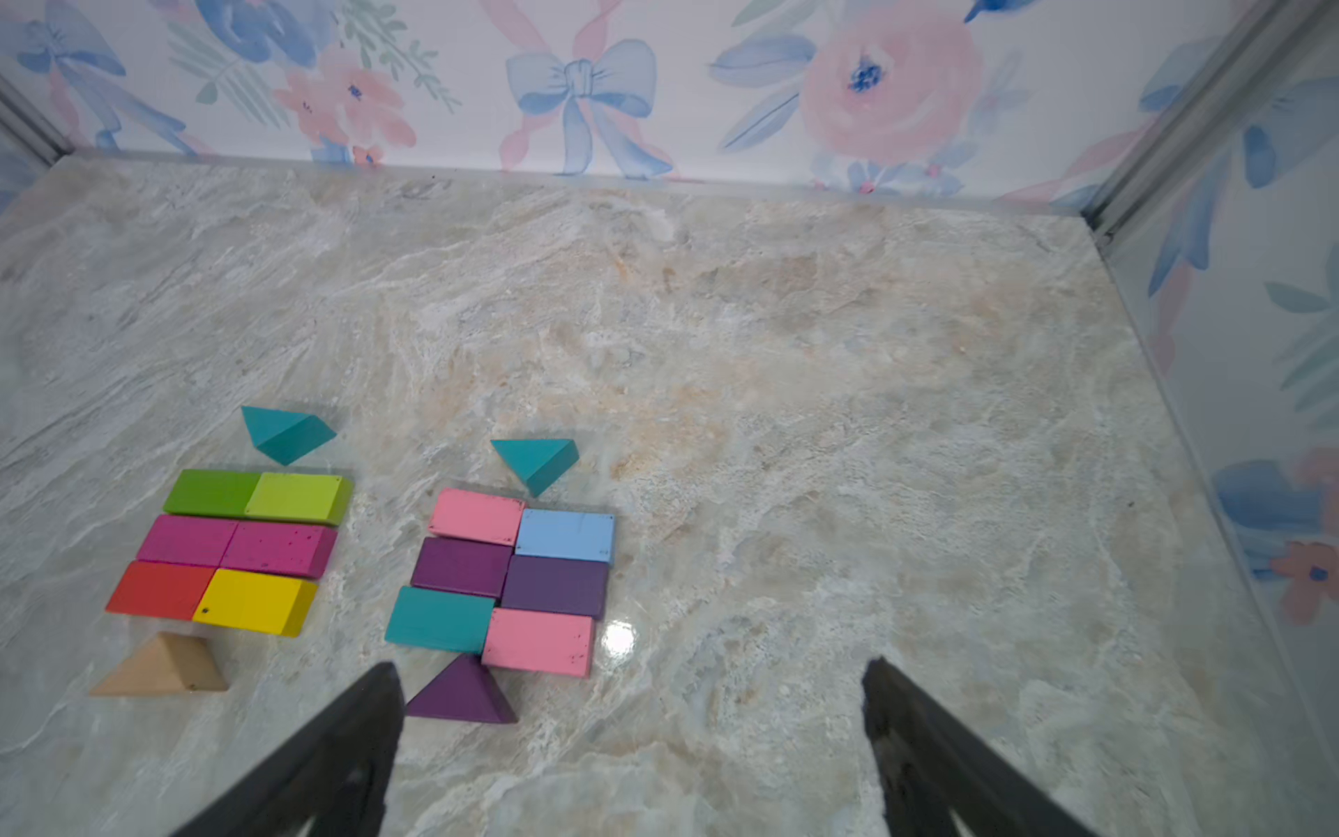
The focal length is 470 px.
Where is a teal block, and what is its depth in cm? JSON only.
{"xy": [439, 620], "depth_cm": 28.1}
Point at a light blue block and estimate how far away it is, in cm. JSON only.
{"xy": [574, 536], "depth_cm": 30.1}
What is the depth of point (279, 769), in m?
0.07
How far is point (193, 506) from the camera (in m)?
0.32
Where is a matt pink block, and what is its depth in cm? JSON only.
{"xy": [532, 640], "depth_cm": 27.4}
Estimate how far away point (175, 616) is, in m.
0.29
